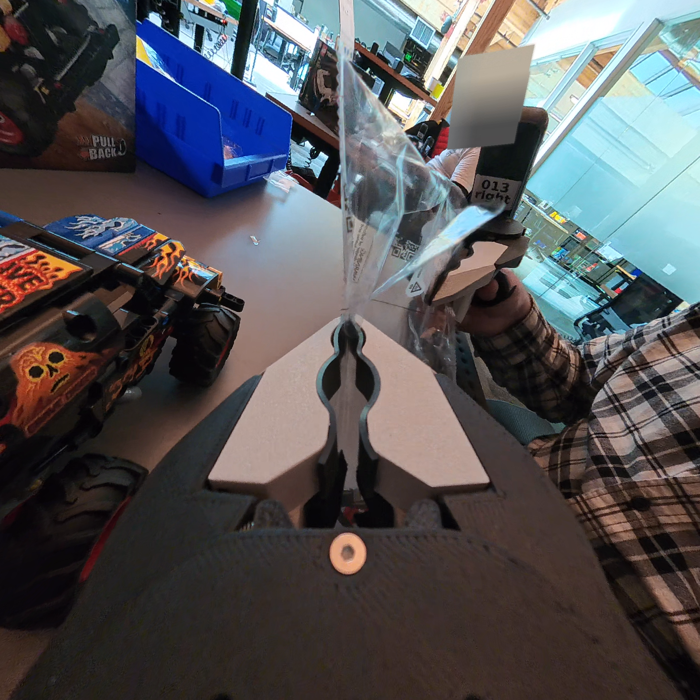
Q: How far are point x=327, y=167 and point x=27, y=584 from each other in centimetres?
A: 170.8cm
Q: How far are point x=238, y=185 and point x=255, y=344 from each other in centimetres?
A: 29.3cm
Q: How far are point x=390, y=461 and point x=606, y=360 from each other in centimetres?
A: 44.7cm
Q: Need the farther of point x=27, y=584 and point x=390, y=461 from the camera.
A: point x=27, y=584
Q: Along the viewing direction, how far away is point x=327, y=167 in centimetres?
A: 148.0cm
